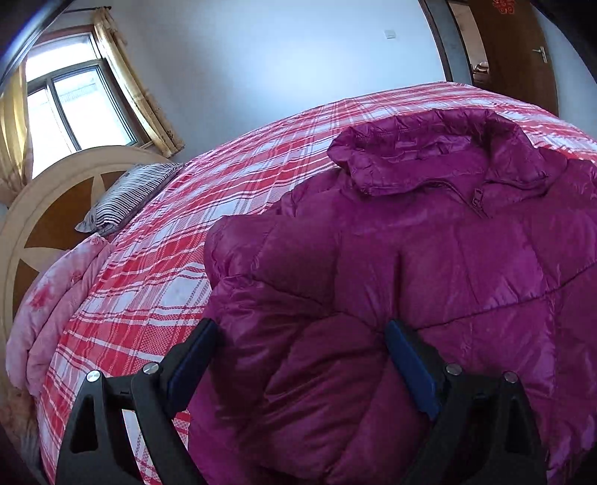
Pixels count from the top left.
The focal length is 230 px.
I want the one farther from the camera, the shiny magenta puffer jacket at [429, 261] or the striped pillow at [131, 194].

The striped pillow

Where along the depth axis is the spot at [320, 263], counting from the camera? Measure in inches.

5.0 in

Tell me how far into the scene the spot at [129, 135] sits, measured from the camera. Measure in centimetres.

120.4 cm

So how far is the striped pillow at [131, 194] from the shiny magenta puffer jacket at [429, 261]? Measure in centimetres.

112.8 cm

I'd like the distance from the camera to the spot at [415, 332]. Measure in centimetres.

8.8 cm

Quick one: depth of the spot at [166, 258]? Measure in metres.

0.320 m

